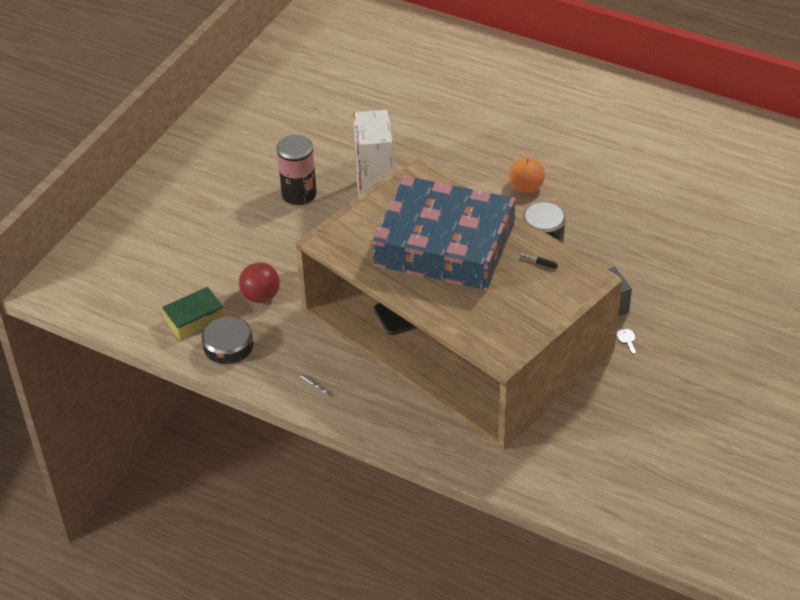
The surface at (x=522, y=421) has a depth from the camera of 2.54 m.
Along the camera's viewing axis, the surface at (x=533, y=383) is 2.50 m out.
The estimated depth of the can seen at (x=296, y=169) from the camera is 2.88 m.
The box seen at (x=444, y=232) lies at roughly 2.57 m from the camera.
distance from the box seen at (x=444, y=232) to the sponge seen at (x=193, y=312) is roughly 0.47 m
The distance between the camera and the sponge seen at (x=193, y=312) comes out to 2.72 m.
